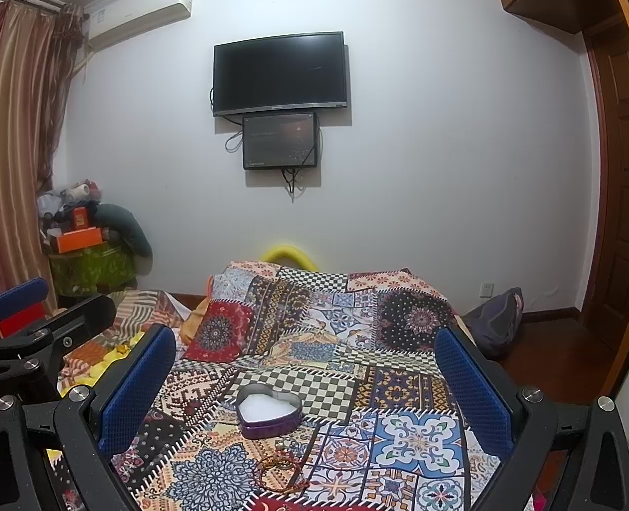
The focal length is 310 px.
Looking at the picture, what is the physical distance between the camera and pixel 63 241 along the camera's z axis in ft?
4.185

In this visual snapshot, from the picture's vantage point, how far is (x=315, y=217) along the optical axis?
1.677 m

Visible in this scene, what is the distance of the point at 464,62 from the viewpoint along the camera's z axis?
1.343 meters

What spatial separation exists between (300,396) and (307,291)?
0.529 meters

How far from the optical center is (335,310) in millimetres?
907

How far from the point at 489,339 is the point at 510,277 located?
1.667 feet

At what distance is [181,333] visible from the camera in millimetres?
864

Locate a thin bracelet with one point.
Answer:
[280, 474]

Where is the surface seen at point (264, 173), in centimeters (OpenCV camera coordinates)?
(-27.4, -44.9, 163.8)

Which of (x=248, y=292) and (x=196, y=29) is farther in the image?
(x=196, y=29)

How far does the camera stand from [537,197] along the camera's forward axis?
1.492m

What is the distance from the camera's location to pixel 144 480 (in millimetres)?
271

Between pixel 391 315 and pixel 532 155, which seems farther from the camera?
pixel 532 155

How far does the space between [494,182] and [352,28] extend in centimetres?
118.6

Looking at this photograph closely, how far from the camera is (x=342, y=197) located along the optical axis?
5.351 ft

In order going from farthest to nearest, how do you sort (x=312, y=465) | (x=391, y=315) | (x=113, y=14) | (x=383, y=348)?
(x=113, y=14) → (x=391, y=315) → (x=383, y=348) → (x=312, y=465)

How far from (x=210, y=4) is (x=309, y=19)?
2.209 feet

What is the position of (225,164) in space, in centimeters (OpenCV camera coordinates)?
(-50.6, -51.6, 164.3)
